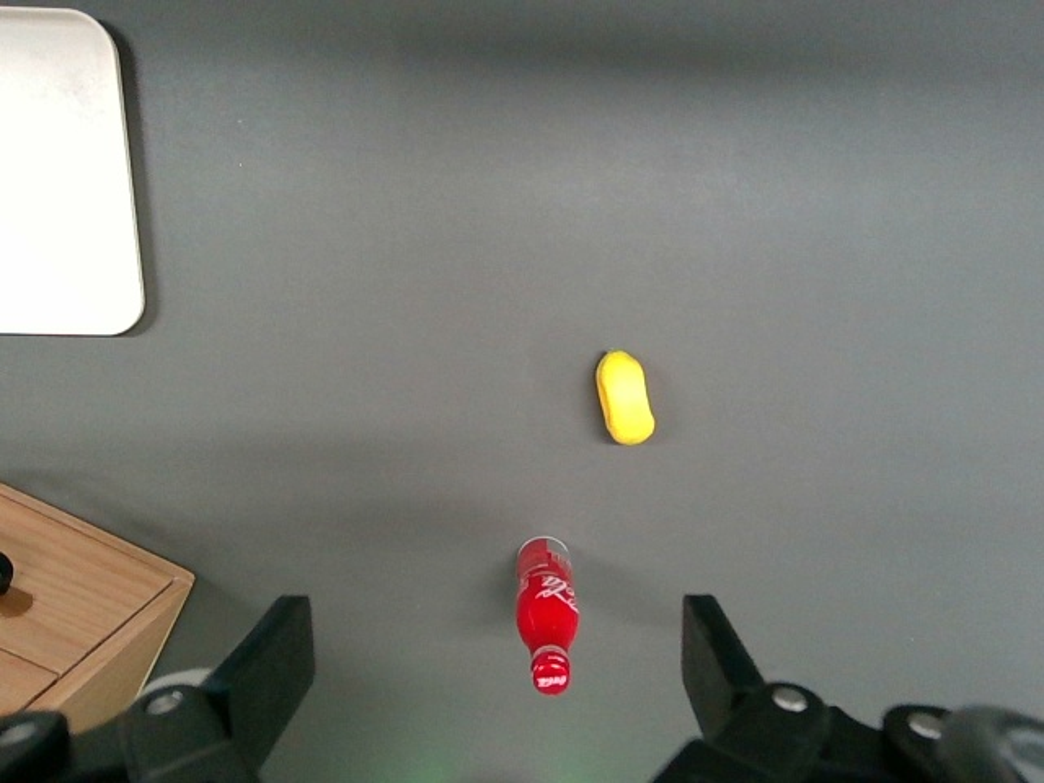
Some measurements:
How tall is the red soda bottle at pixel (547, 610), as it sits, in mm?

around 192 mm

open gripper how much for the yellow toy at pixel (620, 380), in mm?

around 41 mm

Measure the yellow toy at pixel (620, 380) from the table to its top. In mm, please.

around 44 mm

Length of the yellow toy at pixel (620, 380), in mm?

around 87 mm

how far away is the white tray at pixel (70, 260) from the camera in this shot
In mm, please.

around 558 mm

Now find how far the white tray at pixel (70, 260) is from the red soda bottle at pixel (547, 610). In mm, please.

around 520 mm

